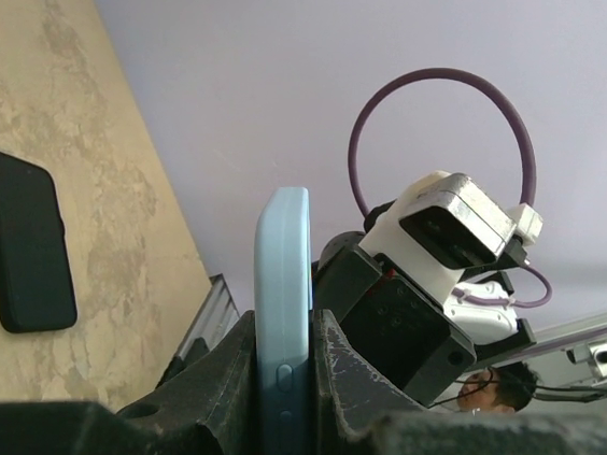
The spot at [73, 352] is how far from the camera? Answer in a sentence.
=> The distance between the lens and the spot at [73, 352] is 41.2 cm.
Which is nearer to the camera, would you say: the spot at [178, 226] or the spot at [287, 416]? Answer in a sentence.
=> Depth-wise, of the spot at [178, 226] and the spot at [287, 416], the nearer is the spot at [287, 416].
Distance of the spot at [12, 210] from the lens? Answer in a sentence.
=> The camera is separated from the spot at [12, 210] by 37.7 cm.
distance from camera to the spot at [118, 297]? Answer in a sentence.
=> Seen from the camera, the spot at [118, 297] lies at a depth of 51.3 cm.
